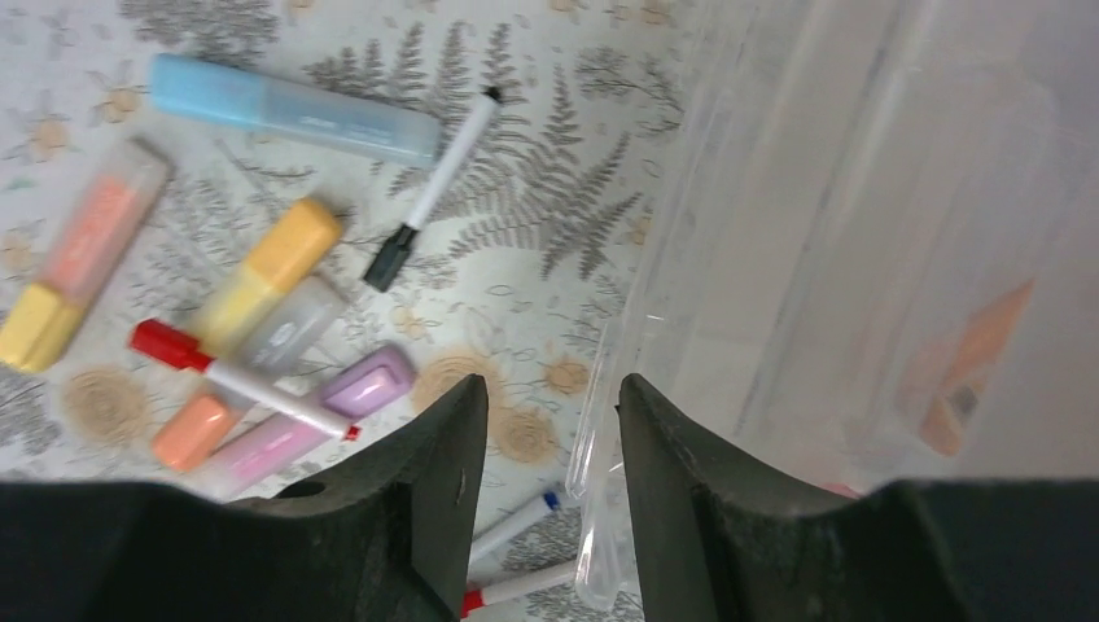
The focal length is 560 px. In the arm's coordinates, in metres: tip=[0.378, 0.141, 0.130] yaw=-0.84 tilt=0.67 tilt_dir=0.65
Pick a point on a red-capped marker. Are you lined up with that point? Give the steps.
Red-capped marker: pixel (166, 344)
Where the gripper would land if lowered straight down: (538, 300)
Error right in the picture ≈ -0.162 m
Error up in the picture ≈ -0.010 m
Picture right, in the arm's axes = (cos(yaw), sin(yaw)) = (cos(-0.84), sin(-0.84)) = (0.667, -0.745)
Picture up, in the arm's axes = (-sin(yaw), cos(yaw)) = (0.745, 0.667)
Move = error right * picture right + error up * picture up = -0.162 * (0.667, -0.745) + (-0.010) * (0.745, 0.667) = (-0.116, 0.114) m
New position = tip + move = (0.378, 0.141) + (-0.116, 0.114) = (0.262, 0.255) m
Length of the move = sqrt((-0.116)^2 + 0.114^2) = 0.163 m
Lined up (within 0.02 m)? 0.163 >= 0.02, so no
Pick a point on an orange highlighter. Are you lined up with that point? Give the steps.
Orange highlighter: pixel (90, 246)
Where the gripper would land if lowered straight down: (538, 300)
Error right in the picture ≈ -0.195 m
Error up in the picture ≈ 0.031 m
Picture right, in the arm's axes = (cos(yaw), sin(yaw)) = (cos(-0.84), sin(-0.84)) = (0.667, -0.745)
Picture up, in the arm's axes = (-sin(yaw), cos(yaw)) = (0.745, 0.667)
Move = error right * picture right + error up * picture up = -0.195 * (0.667, -0.745) + 0.031 * (0.745, 0.667) = (-0.107, 0.166) m
New position = tip + move = (0.378, 0.141) + (-0.107, 0.166) = (0.271, 0.307) m
Length of the move = sqrt((-0.107)^2 + 0.166^2) = 0.197 m
Lined up (within 0.02 m)? 0.197 >= 0.02, so no
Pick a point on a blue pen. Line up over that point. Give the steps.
Blue pen: pixel (208, 91)
Where the gripper would land if lowered straight down: (538, 300)
Error right in the picture ≈ -0.135 m
Error up in the picture ≈ 0.094 m
Picture right, in the arm's axes = (cos(yaw), sin(yaw)) = (cos(-0.84), sin(-0.84)) = (0.667, -0.745)
Picture up, in the arm's axes = (-sin(yaw), cos(yaw)) = (0.745, 0.667)
Move = error right * picture right + error up * picture up = -0.135 * (0.667, -0.745) + 0.094 * (0.745, 0.667) = (-0.020, 0.163) m
New position = tip + move = (0.378, 0.141) + (-0.020, 0.163) = (0.358, 0.304) m
Length of the move = sqrt((-0.020)^2 + 0.163^2) = 0.164 m
Lined up before moving (within 0.02 m)? 0.164 >= 0.02, so no
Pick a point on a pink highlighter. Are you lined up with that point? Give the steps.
Pink highlighter: pixel (372, 382)
Where the gripper would land if lowered straight down: (538, 300)
Error right in the picture ≈ -0.077 m
Error up in the picture ≈ -0.034 m
Picture right, in the arm's axes = (cos(yaw), sin(yaw)) = (cos(-0.84), sin(-0.84)) = (0.667, -0.745)
Picture up, in the arm's axes = (-sin(yaw), cos(yaw)) = (0.745, 0.667)
Move = error right * picture right + error up * picture up = -0.077 * (0.667, -0.745) + (-0.034) * (0.745, 0.667) = (-0.077, 0.035) m
New position = tip + move = (0.378, 0.141) + (-0.077, 0.035) = (0.301, 0.176) m
Length of the move = sqrt((-0.077)^2 + 0.035^2) = 0.085 m
Lined up (within 0.02 m)? 0.085 >= 0.02, so no
